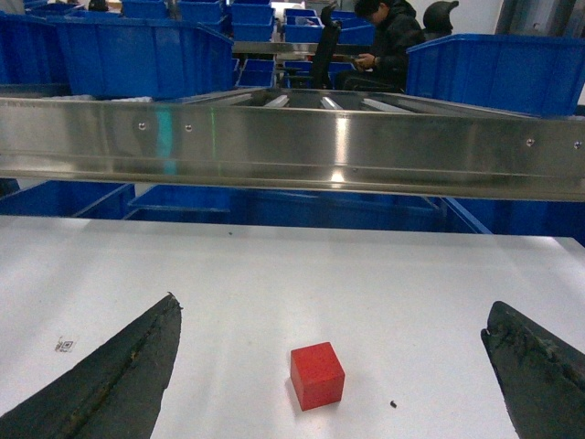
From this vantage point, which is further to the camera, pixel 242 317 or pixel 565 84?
pixel 565 84

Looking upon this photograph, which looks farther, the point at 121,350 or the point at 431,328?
the point at 431,328

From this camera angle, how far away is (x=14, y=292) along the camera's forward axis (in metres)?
0.408

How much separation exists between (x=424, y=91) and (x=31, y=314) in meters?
1.044

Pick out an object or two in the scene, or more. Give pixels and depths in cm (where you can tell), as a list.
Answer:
- seated person (388, 47)
- magnetic block (318, 375): 28.8 cm
- white tabletop (273, 273): 45.1 cm

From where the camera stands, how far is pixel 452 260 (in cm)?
49.3

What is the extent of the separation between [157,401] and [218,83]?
111.8cm

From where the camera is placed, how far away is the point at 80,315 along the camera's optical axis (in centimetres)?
38.2

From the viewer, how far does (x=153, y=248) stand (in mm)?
488

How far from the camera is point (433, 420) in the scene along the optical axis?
29.6 centimetres

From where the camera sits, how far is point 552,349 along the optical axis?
0.260 ft

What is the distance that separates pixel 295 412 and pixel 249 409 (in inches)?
1.50

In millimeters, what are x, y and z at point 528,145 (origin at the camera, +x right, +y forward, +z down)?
(276, 448, -101)

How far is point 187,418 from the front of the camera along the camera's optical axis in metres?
0.290

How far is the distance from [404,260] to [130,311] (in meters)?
0.335

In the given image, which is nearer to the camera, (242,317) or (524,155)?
(242,317)

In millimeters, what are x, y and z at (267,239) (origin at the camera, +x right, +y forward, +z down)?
(-48, 516, 15)

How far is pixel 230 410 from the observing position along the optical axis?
0.975ft
